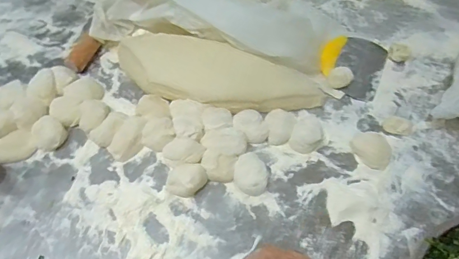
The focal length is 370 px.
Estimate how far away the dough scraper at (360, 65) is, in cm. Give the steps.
Edge pixels: (320, 54), (380, 75)
True span ≈ 11.9 cm
Span in the image = √((380 - 320)² + (75 - 54)²) = 64 px
Depth = focal length · true span / span in the image = 370 · 11.9 / 64 = 68.8 cm
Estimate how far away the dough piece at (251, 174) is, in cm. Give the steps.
Edge pixels: (251, 152), (251, 196)
True span ≈ 6.6 cm
Span in the image = 196 - 152 = 44 px
Depth = focal length · true span / span in the image = 370 · 6.6 / 44 = 55.5 cm
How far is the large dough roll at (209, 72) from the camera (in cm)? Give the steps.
Edge pixels: (117, 55), (326, 97)
True span ≈ 37.0 cm
Span in the image = √((326 - 117)² + (97 - 55)²) = 213 px
Depth = focal length · true span / span in the image = 370 · 37.0 / 213 = 64.3 cm
